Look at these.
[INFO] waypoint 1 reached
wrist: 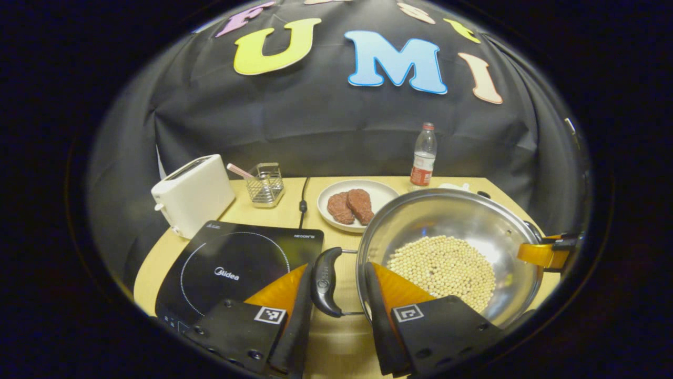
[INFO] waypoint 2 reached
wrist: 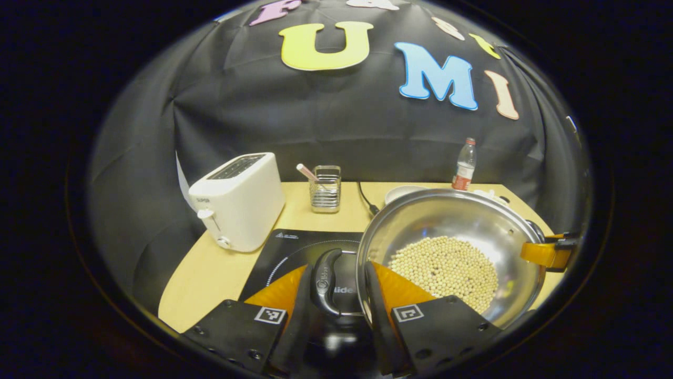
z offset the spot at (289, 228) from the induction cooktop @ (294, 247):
5.2 inches.
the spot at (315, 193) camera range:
17.8 inches.
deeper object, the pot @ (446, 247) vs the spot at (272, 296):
The pot @ (446, 247).
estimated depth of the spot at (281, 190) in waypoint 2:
18.2 inches.
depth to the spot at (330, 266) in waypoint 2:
5.3 inches.
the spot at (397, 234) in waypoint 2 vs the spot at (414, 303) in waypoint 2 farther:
The spot at (397, 234) in waypoint 2.
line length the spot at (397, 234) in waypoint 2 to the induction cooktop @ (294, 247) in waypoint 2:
6.9 inches.
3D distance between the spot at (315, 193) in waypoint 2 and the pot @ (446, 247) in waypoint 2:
13.7 inches.
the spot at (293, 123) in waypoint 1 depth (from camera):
20.0 inches.
